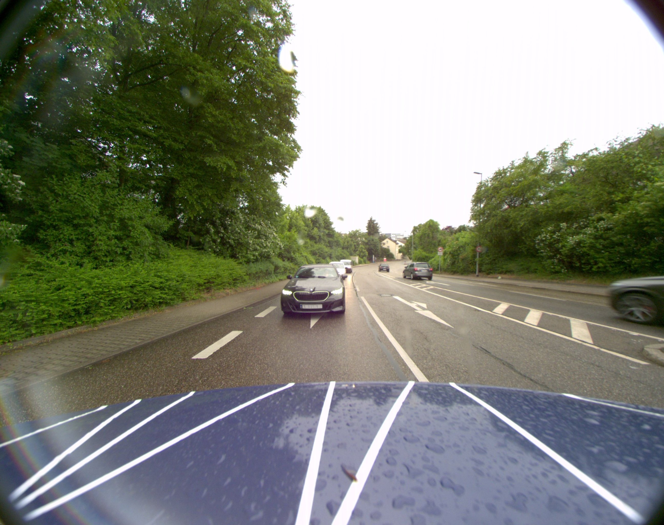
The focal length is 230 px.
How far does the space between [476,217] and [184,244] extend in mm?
23075

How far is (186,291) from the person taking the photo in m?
7.77

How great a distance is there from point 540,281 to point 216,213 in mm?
20707

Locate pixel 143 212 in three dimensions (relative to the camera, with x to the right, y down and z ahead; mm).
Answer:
(-5689, -1566, 6971)

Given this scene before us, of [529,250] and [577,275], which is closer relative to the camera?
[577,275]

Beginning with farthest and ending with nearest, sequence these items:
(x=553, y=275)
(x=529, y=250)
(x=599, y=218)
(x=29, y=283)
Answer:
1. (x=529, y=250)
2. (x=553, y=275)
3. (x=599, y=218)
4. (x=29, y=283)

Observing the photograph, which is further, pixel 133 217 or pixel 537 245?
pixel 537 245

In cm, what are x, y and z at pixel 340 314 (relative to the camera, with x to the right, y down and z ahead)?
(20, 134, 631)

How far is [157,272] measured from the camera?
269 inches

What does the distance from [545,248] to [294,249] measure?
20617 mm

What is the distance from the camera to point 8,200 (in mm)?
5791

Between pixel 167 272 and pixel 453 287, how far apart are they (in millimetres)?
15247

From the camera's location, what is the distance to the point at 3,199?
5.70 metres

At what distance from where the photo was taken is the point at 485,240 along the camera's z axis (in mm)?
23543

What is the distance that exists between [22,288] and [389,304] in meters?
9.49

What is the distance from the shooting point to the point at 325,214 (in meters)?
63.4

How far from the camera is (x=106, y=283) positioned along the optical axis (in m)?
5.58

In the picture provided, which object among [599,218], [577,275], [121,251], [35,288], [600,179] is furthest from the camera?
[577,275]

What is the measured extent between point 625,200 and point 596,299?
650cm

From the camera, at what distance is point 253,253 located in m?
13.5

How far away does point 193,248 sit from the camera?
1287 cm

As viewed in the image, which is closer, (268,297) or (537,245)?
(268,297)

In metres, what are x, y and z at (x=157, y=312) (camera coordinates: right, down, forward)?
(-5.20, 1.39, 6.88)
